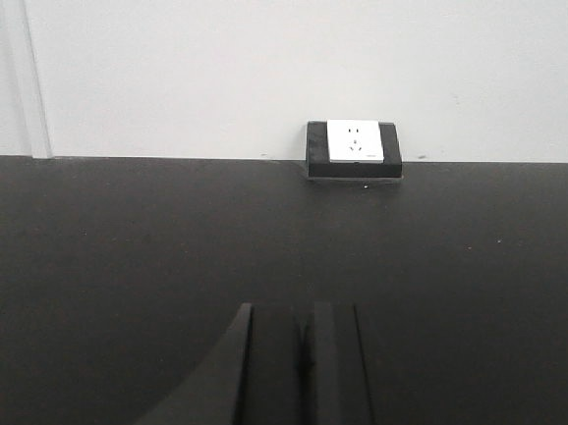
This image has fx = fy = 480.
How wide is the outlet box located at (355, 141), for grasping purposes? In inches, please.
3.3 inches.
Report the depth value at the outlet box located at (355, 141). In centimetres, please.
76.4 centimetres.
